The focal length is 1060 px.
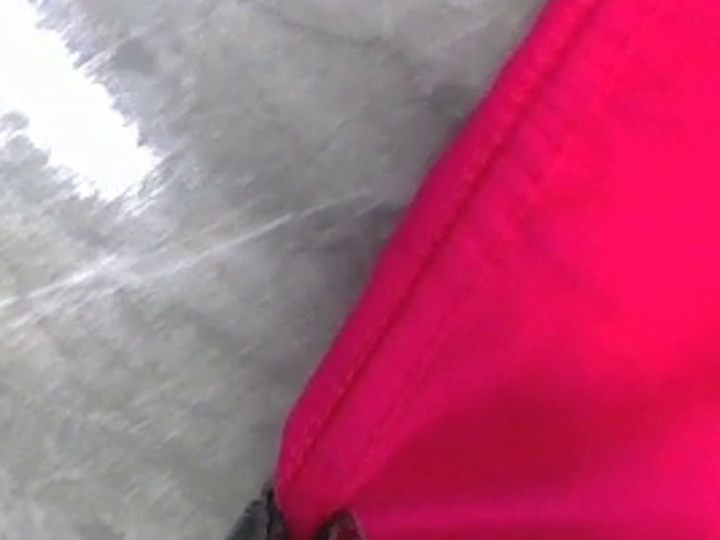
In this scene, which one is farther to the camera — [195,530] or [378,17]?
[195,530]

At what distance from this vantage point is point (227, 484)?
14.7 centimetres

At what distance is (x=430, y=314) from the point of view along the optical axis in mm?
136

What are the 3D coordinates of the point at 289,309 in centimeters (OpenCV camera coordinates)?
(-0.9, 0.5, 13.9)

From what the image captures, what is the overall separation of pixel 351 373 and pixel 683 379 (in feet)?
0.145

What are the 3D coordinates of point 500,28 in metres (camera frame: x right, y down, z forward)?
(0.016, -0.028, 0.129)

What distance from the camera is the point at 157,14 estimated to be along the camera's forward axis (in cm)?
12.8

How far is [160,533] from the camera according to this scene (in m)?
0.149

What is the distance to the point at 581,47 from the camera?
12.8 cm

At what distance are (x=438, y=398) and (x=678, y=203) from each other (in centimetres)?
3.9

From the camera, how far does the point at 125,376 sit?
14.2 cm

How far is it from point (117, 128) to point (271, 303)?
0.095ft

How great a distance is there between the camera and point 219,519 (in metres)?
0.149

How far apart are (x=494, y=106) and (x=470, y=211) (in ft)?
0.042

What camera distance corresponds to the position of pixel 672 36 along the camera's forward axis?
129 mm

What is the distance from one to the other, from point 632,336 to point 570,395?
11 millimetres

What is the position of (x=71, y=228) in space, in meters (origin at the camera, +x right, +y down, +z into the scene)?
(-0.037, -0.005, 0.135)

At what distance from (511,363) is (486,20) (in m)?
0.043

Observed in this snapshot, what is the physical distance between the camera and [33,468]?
146mm
